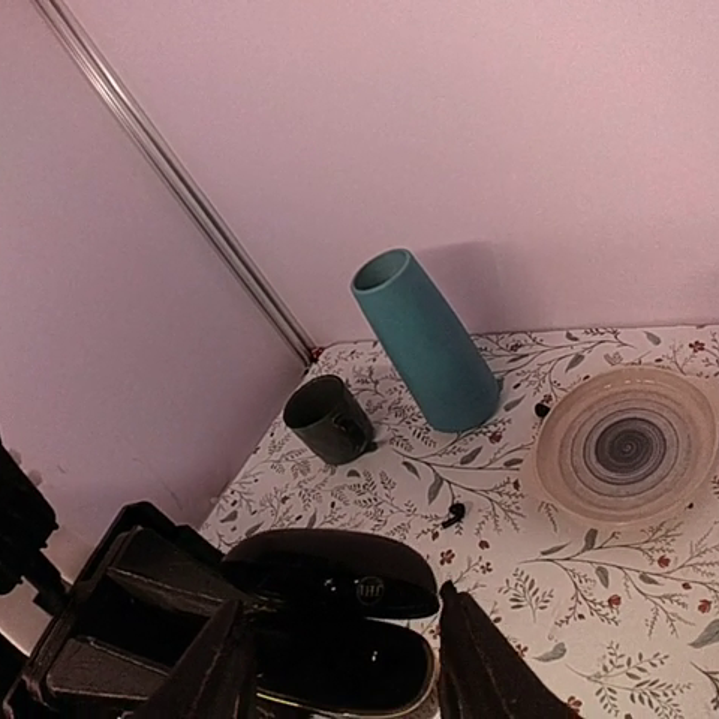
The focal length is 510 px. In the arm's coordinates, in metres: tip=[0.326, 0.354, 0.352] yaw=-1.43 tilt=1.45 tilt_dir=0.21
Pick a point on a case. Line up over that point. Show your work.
Case: at (337, 592)
Going straight down, the gripper lands at: (400, 655)
Gap right in the image ≈ -0.006 m
Gap up in the image ≈ 0.011 m
Image right, in the arm's axes = (cos(yaw), sin(yaw)) = (cos(-1.43), sin(-1.43)) = (0.140, -0.990)
Image up, in the arm's axes = (-sin(yaw), cos(yaw)) = (0.990, 0.140)
Move = gap right · image right + gap up · image up = -0.006 · (0.140, -0.990) + 0.011 · (0.990, 0.140) = (0.010, 0.007) m
New position = tip + move = (0.326, 0.354) + (0.010, 0.007) = (0.336, 0.361) m
Length of the move = √(0.010² + 0.007²) = 0.012 m
Lined up already (within 0.02 m)? 0.012 < 0.02, so yes
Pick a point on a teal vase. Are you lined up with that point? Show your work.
Teal vase: at (427, 342)
Going straight down, the gripper lands at: (400, 655)
Gap right in the image ≈ -0.012 m (measured in the arm's xy plane; from this camera angle, the point appears right of the landing spot)
Gap up in the image ≈ 0.390 m
Image right, in the arm's axes = (cos(yaw), sin(yaw)) = (cos(-1.43), sin(-1.43)) = (0.140, -0.990)
Image up, in the arm's axes = (-sin(yaw), cos(yaw)) = (0.990, 0.140)
Move = gap right · image right + gap up · image up = -0.012 · (0.140, -0.990) + 0.390 · (0.990, 0.140) = (0.384, 0.066) m
New position = tip + move = (0.326, 0.354) + (0.384, 0.066) = (0.710, 0.420) m
Length of the move = √(0.384² + 0.066²) = 0.390 m
Lined up (within 0.02 m)? 0.390 ≥ 0.02, so no
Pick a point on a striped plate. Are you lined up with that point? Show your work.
Striped plate: at (629, 445)
Going straight down, the gripper lands at: (400, 655)
Gap right in the image ≈ 0.127 m
Gap up in the image ≈ 0.263 m
Image right, in the arm's axes = (cos(yaw), sin(yaw)) = (cos(-1.43), sin(-1.43)) = (0.140, -0.990)
Image up, in the arm's axes = (-sin(yaw), cos(yaw)) = (0.990, 0.140)
Move = gap right · image right + gap up · image up = 0.127 · (0.140, -0.990) + 0.263 · (0.990, 0.140) = (0.278, -0.089) m
New position = tip + move = (0.326, 0.354) + (0.278, -0.089) = (0.604, 0.265) m
Length of the move = √(0.278² + (-0.089)²) = 0.292 m
Lined up (within 0.02 m)? 0.292 ≥ 0.02, so no
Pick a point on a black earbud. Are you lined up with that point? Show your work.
Black earbud: at (454, 514)
Going straight down, the gripper lands at: (400, 655)
Gap right in the image ≈ -0.063 m (measured in the arm's xy plane; from this camera angle, the point appears right of the landing spot)
Gap up in the image ≈ 0.281 m
Image right, in the arm's axes = (cos(yaw), sin(yaw)) = (cos(-1.43), sin(-1.43)) = (0.140, -0.990)
Image up, in the arm's axes = (-sin(yaw), cos(yaw)) = (0.990, 0.140)
Move = gap right · image right + gap up · image up = -0.063 · (0.140, -0.990) + 0.281 · (0.990, 0.140) = (0.269, 0.102) m
New position = tip + move = (0.326, 0.354) + (0.269, 0.102) = (0.595, 0.456) m
Length of the move = √(0.269² + 0.102²) = 0.288 m
Lined up (within 0.02 m)? 0.288 ≥ 0.02, so no
